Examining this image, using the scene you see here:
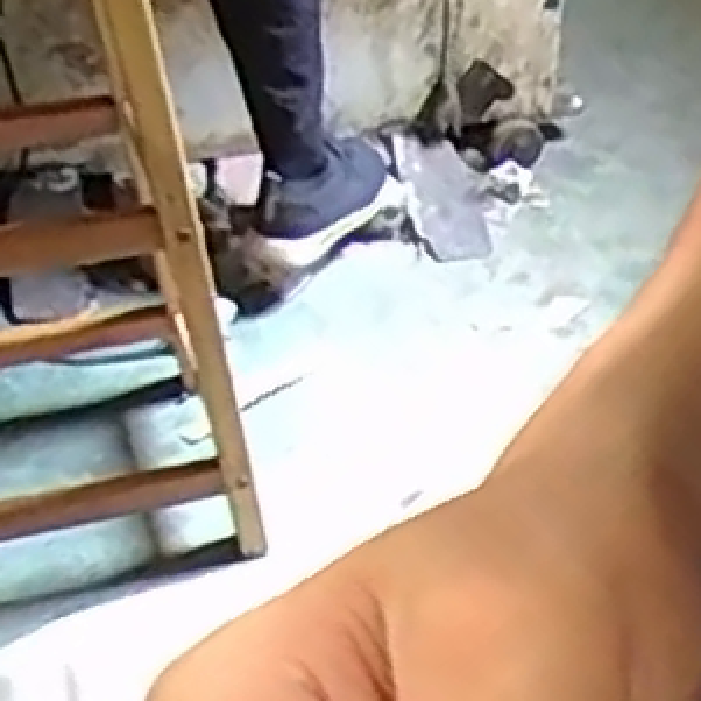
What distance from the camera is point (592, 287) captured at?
168.3cm

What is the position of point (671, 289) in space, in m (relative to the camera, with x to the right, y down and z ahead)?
(0.066, -0.012, 0.289)

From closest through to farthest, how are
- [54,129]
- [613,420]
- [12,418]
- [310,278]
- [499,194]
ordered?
[613,420], [54,129], [12,418], [310,278], [499,194]

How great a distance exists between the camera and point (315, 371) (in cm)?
154.1

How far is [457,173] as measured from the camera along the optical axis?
1819mm

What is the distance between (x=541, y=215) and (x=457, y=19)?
0.849 ft

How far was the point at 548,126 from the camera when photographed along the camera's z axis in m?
1.907

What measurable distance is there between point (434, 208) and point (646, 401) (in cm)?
154.3

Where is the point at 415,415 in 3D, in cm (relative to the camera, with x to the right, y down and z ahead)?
(7.0, 7.0, 151.3)

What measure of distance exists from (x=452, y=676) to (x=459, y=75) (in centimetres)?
167.3

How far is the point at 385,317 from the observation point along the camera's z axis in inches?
64.05

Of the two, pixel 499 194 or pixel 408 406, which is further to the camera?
pixel 499 194

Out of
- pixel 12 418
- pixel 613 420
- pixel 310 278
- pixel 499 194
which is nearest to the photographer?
pixel 613 420

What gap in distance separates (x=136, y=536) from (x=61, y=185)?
1.774 ft

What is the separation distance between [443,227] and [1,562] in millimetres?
755

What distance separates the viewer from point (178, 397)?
151.5 centimetres

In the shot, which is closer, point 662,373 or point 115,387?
point 662,373

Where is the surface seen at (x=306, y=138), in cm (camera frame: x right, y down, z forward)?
(-4.7, -22.9, 156.4)

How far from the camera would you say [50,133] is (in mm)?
1311

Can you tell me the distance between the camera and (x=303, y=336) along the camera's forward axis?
1585 millimetres

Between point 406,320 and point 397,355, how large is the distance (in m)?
0.063

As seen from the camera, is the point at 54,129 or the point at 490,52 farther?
the point at 490,52

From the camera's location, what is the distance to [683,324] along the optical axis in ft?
0.905
